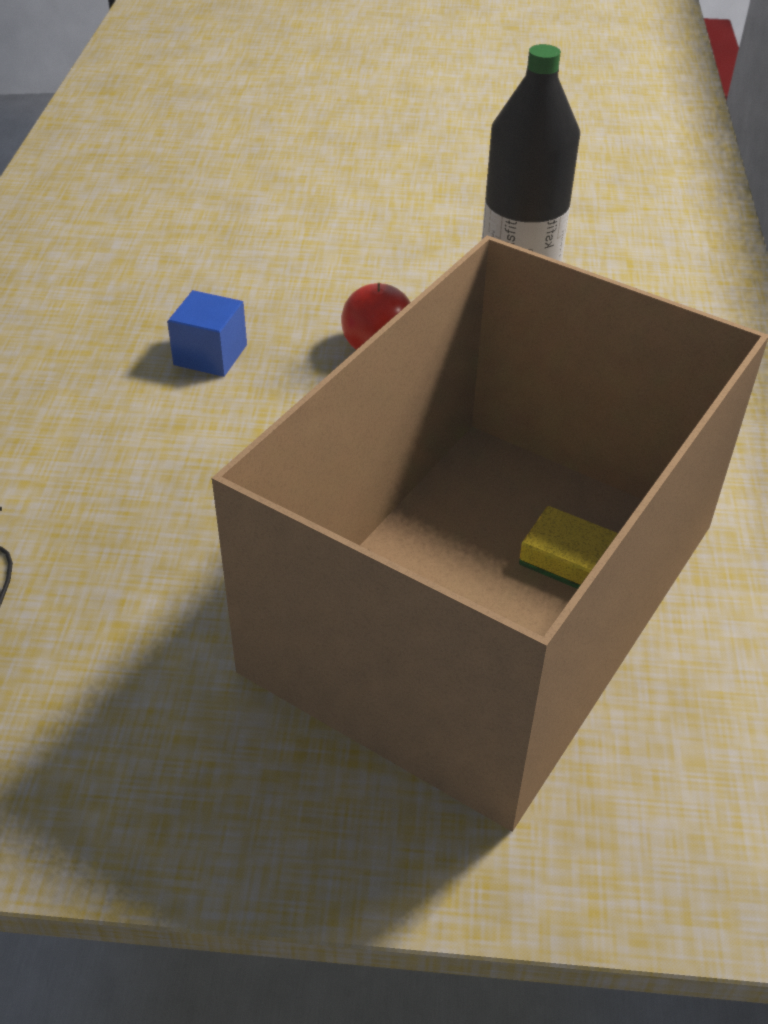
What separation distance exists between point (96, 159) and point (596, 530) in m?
0.92

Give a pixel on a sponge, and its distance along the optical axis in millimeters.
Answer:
(564, 546), 1006 millimeters

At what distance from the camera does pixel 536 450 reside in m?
1.13

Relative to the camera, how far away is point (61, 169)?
1.53 m

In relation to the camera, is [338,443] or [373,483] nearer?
[338,443]

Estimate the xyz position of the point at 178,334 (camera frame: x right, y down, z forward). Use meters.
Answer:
(-0.215, -0.186, 1.196)

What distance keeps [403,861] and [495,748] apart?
0.378ft

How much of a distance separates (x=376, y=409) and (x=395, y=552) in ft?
0.49

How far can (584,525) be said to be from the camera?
3.363 ft

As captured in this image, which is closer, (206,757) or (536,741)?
(536,741)

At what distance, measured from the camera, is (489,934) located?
0.79 meters

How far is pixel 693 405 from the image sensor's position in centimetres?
99.1

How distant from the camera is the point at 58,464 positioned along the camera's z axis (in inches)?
44.01

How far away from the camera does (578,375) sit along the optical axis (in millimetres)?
1044

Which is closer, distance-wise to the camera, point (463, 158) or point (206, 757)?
point (206, 757)

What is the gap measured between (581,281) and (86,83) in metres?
1.05

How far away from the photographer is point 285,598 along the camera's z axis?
82.8 cm

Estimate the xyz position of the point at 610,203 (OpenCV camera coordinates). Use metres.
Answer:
(0.294, -0.400, 1.485)
